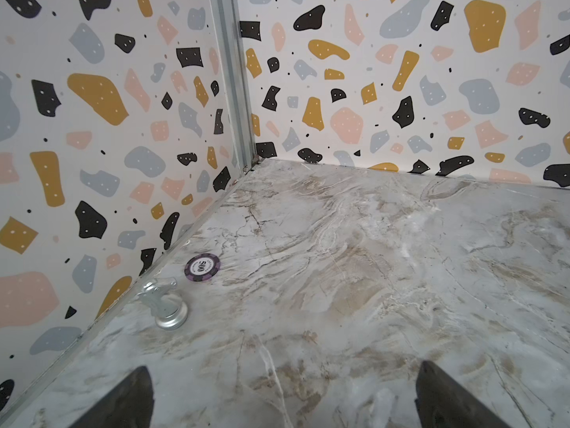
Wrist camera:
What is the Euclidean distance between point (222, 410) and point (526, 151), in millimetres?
Approximately 512 mm.
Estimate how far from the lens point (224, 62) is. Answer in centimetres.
Approximately 46.5 cm.
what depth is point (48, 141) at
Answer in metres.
Looks like 0.254 m.
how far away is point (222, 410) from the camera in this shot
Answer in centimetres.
Around 18.5 cm.
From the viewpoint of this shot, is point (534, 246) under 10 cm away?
No.
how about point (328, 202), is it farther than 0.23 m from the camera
Yes.
